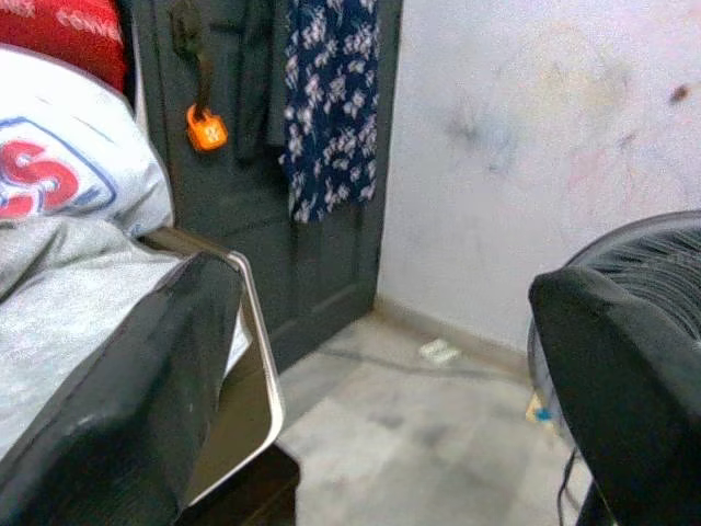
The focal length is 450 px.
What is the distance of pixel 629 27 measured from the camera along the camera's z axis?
102.3cm

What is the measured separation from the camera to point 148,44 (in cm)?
74.4

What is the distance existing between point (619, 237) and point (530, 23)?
96.4 cm

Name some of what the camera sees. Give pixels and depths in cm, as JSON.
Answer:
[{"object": "dark door", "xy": [274, 164], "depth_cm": 104.9}]

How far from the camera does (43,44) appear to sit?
43.9 cm

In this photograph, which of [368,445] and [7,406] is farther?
[368,445]

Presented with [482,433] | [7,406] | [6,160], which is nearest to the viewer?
[7,406]

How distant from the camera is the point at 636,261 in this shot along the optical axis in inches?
15.08

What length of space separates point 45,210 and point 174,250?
11.7 cm

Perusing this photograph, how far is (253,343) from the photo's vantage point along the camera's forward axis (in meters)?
0.449

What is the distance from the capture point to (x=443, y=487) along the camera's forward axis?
99.1 centimetres

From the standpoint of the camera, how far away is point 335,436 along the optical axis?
109.7 centimetres

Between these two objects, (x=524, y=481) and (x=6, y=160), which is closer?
(x=6, y=160)

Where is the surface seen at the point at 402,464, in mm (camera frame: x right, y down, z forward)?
(114, 482, 1038)

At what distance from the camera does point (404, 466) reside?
3.387 ft

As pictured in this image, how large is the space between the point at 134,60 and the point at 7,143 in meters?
0.238

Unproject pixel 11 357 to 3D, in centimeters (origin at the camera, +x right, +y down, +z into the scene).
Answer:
(-22.0, 6.4, 28.3)

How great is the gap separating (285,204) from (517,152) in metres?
0.650
